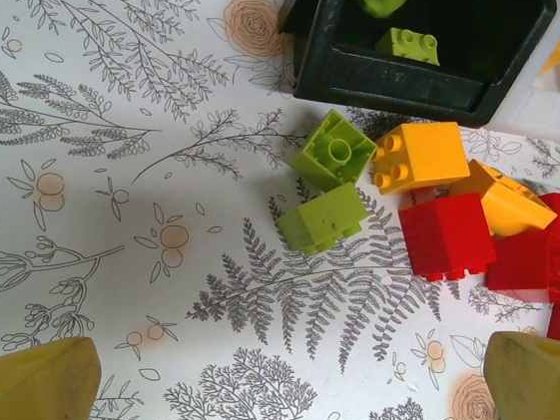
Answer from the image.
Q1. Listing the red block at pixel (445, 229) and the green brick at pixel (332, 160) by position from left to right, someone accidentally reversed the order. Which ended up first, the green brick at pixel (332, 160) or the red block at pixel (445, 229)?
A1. The red block.

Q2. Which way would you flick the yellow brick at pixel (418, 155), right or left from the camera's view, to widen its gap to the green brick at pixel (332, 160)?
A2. Right.

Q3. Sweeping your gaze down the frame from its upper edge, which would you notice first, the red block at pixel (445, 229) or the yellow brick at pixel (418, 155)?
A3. The yellow brick.

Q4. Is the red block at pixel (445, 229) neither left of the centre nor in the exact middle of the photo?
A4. Yes.

